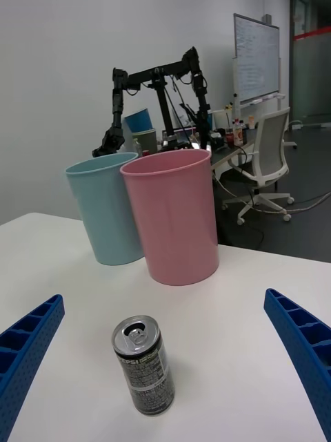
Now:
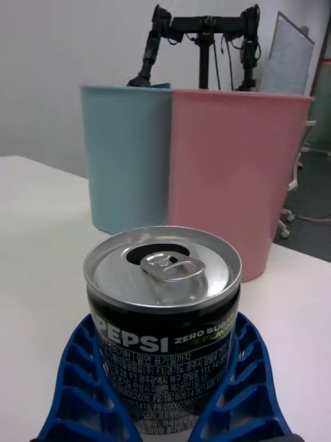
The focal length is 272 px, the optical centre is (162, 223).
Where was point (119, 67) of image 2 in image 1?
[99, 106]
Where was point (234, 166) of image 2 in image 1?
[168, 212]
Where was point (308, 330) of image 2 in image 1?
[239, 304]
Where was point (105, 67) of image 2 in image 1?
[87, 110]
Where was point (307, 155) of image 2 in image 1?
[299, 133]
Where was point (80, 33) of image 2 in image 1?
[59, 89]
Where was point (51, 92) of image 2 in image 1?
[46, 145]
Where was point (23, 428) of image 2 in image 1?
[73, 385]
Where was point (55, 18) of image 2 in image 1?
[36, 84]
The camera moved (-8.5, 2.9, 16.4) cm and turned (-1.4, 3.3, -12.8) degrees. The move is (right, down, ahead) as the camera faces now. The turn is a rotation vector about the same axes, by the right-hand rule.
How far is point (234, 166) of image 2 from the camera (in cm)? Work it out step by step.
Match in image 1: (168, 212)
Lens distortion: small
Corrected for the turn = (168, 212) rotated by (1.4, -3.3, 12.8) degrees = (155, 205)
Shift in x = 155 - 234 = -79 px
Pixels from centre = 155 - 162 = -7 px
Depth = (focal length × move right - pixels from centre × move ahead) / shift = (272 × (-8.5) - (-7) × 16.4) / (-79) = (-2312 - (-114.8)) / (-79) = -2197.2 / (-79) = 27.8 cm
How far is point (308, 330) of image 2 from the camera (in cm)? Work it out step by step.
Match in image 1: (239, 304)
Lens distortion: small
Corrected for the turn = (239, 304) rotated by (1.4, -3.3, 12.8) degrees = (203, 309)
Shift in x = 203 - 308 = -105 px
Pixels from centre = 203 - 162 = 41 px
Depth = (focal length × move right - pixels from centre × move ahead) / shift = (272 × (-8.5) - 41 × 16.4) / (-105) = (-2312 - 672.4) / (-105) = -2984.4 / (-105) = 28.4 cm
